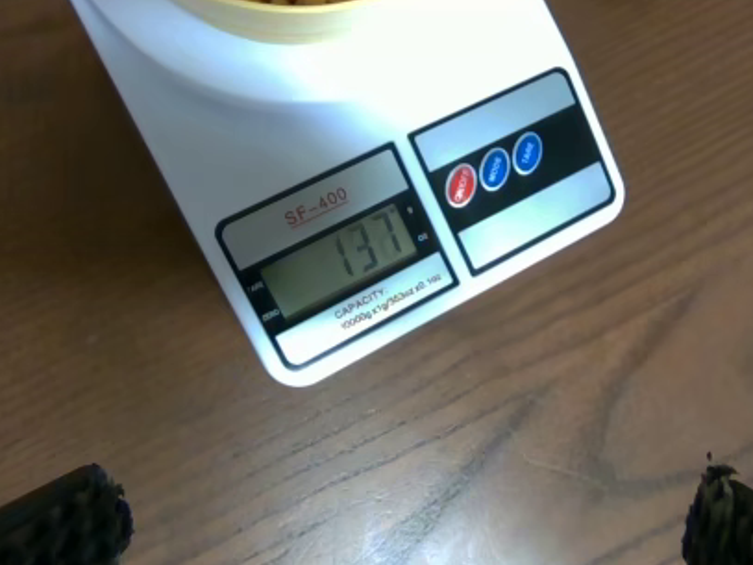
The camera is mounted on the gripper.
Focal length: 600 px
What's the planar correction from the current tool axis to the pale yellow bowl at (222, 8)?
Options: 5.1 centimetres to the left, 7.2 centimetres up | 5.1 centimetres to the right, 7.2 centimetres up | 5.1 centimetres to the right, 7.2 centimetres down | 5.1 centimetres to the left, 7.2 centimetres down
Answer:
5.1 centimetres to the left, 7.2 centimetres up
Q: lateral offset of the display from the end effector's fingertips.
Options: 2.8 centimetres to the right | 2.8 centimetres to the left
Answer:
2.8 centimetres to the left
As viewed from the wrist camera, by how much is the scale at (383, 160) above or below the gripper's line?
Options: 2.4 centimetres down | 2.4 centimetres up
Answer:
2.4 centimetres up
